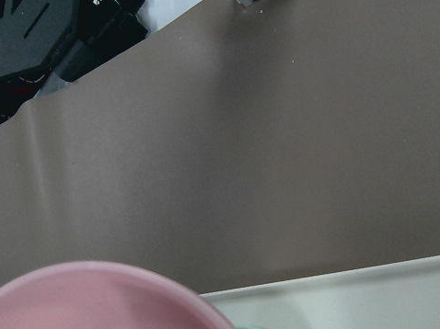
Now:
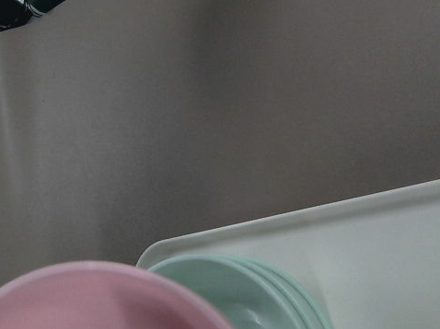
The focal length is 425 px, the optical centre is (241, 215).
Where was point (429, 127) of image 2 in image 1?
[410, 211]
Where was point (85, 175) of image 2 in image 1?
[115, 234]
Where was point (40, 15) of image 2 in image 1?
[67, 84]
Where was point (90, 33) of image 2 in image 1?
[114, 105]
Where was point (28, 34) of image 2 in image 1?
[57, 101]
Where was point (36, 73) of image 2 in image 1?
[66, 137]
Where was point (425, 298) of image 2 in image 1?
out of view
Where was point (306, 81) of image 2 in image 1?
[305, 164]
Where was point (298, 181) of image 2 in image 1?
[301, 251]
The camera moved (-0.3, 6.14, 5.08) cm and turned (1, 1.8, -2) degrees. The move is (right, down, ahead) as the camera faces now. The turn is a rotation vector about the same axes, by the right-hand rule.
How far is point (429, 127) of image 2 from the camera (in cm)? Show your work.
Same point in image 1: (410, 211)
Lens distortion: small
Corrected for the turn = (410, 211) rotated by (-1, -1.8, 2) degrees = (395, 224)
Parallax in y = 224 - 127 = 97 px
Pixels from centre = 224 - 215 = 9 px
Depth = (focal length × move down - pixels from centre × move ahead) / parallax = (425 × 6.14 - 9 × 5.08) / 97 = (2609.5 - 45.72) / 97 = 2563.78 / 97 = 26.4 cm
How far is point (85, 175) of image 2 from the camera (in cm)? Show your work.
Same point in image 1: (115, 234)
Lens distortion: small
Corrected for the turn = (115, 234) rotated by (-1, -1.8, 2) degrees = (99, 237)
Parallax in y = 237 - 175 = 62 px
Pixels from centre = 237 - 215 = 22 px
Depth = (focal length × move down - pixels from centre × move ahead) / parallax = (425 × 6.14 - 22 × 5.08) / 62 = (2609.5 - 111.76) / 62 = 2497.74 / 62 = 40.3 cm
